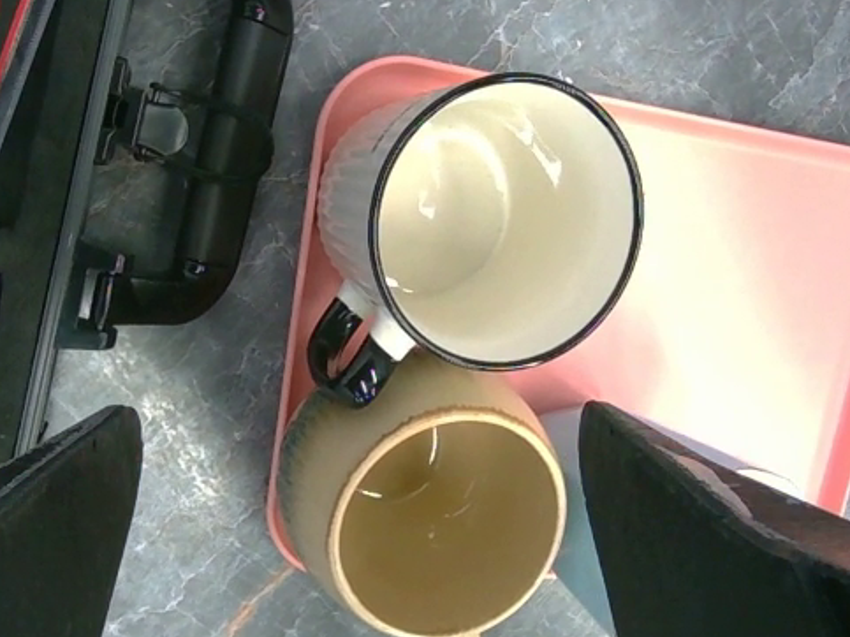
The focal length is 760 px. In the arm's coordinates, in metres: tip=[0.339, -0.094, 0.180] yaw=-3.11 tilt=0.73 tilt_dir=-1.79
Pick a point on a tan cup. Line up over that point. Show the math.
Tan cup: at (417, 484)
Going straight down, the gripper lands at: (266, 297)
Error right in the image ≈ 0.061 m
Error up in the image ≈ -0.081 m
Image right, in the arm's axes = (cos(yaw), sin(yaw)) = (cos(-3.11), sin(-3.11)) = (-1.000, -0.032)
Image up, in the arm's axes = (-sin(yaw), cos(yaw)) = (0.032, -1.000)
Move = error right × image right + error up × image up = 0.061 × (-1.000, -0.032) + (-0.081) × (0.032, -1.000) = (-0.064, 0.079) m
Goal = tip + move = (0.339, -0.094) + (-0.064, 0.079) = (0.275, -0.015) m
Distance to move = √((-0.064)² + 0.079²) = 0.102 m
Lined up already (within 0.02 m)? 0.102 ≥ 0.02, so no
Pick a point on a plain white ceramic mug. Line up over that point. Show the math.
Plain white ceramic mug: at (481, 194)
Going straight down, the gripper lands at: (266, 297)
Error right in the image ≈ 0.088 m
Error up in the image ≈ 0.042 m
Image right, in the arm's axes = (cos(yaw), sin(yaw)) = (cos(-3.11), sin(-3.11)) = (-1.000, -0.032)
Image up, in the arm's axes = (-sin(yaw), cos(yaw)) = (0.032, -1.000)
Move = error right × image right + error up × image up = 0.088 × (-1.000, -0.032) + 0.042 × (0.032, -1.000) = (-0.087, -0.045) m
Goal = tip + move = (0.339, -0.094) + (-0.087, -0.045) = (0.252, -0.139) m
Distance to move = √((-0.087)² + (-0.045)²) = 0.098 m
Lined up already (within 0.02 m)? 0.098 ≥ 0.02, so no
